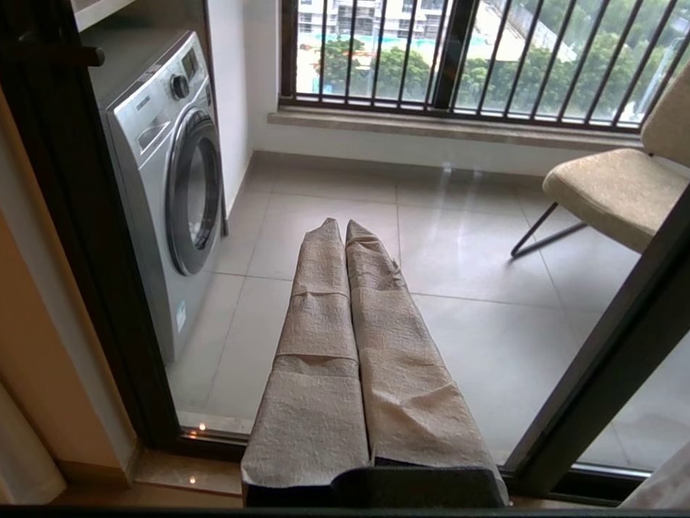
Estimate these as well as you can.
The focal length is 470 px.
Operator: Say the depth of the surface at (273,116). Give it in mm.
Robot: Its depth is about 2058 millimetres.
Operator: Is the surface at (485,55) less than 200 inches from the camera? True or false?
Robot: true
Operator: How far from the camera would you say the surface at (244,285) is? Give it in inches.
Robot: Somewhere near 63 inches.
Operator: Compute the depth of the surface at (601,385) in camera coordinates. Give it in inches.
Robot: I'd say 35 inches.
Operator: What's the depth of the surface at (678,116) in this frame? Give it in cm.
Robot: Looks like 172 centimetres.
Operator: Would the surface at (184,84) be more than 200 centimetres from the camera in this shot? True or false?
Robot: false
